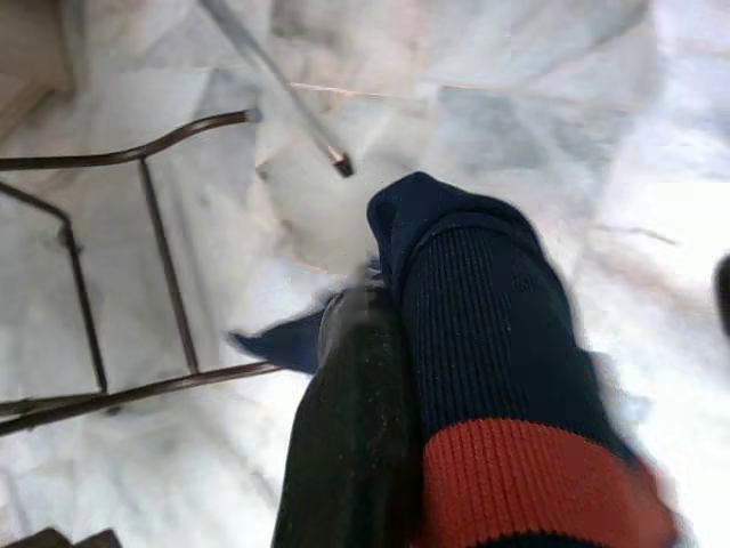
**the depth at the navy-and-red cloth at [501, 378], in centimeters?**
I'd estimate 6.0 centimeters.

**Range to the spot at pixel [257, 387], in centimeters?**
86.7 centimeters.

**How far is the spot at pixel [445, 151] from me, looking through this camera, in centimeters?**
That's 69.9 centimeters.

